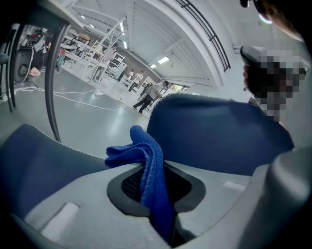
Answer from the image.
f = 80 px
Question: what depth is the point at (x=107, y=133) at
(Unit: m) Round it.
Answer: It's 0.79 meters away.

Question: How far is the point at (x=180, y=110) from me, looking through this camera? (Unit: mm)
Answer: Roughly 147 millimeters from the viewpoint.

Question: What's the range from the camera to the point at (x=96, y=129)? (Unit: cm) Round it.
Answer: It's 70 centimeters away.

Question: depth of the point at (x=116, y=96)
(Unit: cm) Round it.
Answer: 258 centimeters.

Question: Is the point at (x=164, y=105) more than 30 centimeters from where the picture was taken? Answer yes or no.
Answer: no

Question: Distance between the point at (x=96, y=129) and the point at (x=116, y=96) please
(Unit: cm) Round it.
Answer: Straight line: 235 centimeters.

